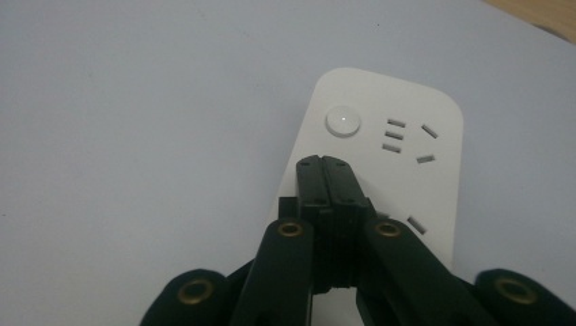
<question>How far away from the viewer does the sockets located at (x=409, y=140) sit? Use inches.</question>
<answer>Roughly 4.9 in.</answer>
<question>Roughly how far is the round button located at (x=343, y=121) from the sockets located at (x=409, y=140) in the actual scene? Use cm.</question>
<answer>Roughly 2.9 cm.</answer>
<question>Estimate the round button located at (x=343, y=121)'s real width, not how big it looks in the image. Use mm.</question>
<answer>Roughly 15 mm.</answer>
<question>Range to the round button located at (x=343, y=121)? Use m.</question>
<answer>Roughly 0.127 m.</answer>
